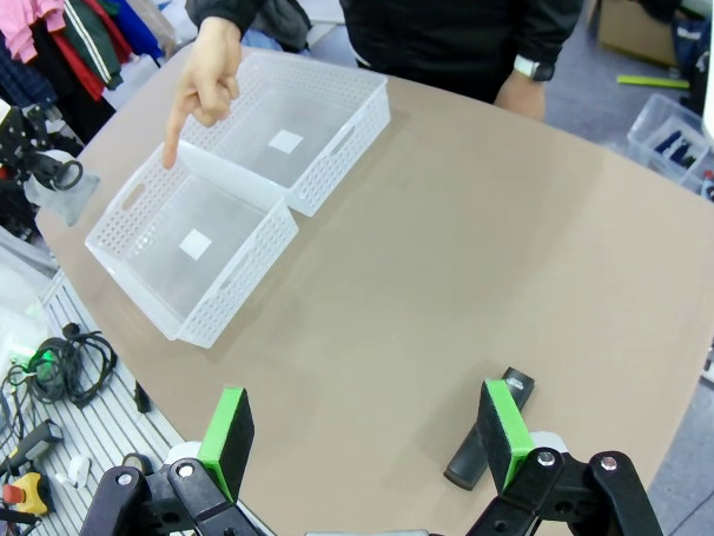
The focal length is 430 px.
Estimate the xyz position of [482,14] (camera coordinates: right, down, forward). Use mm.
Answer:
(183, -372, 535)

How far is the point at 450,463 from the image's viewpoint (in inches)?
14.24

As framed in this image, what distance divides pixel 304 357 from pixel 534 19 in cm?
54.7

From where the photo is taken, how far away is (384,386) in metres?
0.43

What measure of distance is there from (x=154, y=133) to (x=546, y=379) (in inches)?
31.95

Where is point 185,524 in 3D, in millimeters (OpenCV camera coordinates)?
(-43, 64, 87)

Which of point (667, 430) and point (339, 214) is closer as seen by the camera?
point (667, 430)

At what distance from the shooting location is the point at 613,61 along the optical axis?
5.610ft

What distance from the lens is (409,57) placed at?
0.66 m

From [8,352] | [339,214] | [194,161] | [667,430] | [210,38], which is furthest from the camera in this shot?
[8,352]

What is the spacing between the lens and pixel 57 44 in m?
1.30

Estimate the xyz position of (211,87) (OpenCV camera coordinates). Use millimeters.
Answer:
(-164, -203, 435)

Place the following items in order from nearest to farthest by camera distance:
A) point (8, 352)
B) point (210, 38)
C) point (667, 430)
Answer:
point (667, 430), point (210, 38), point (8, 352)

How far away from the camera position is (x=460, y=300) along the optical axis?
0.45 metres

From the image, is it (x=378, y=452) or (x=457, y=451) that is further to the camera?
(x=378, y=452)

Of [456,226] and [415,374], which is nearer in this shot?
[415,374]

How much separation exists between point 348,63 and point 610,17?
56.22 inches

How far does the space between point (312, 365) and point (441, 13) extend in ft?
1.71

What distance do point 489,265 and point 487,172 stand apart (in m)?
0.13

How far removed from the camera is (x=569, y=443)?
0.35m

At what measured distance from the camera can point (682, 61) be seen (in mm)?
1402

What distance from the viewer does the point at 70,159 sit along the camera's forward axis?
419mm

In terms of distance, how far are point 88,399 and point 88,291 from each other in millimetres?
234
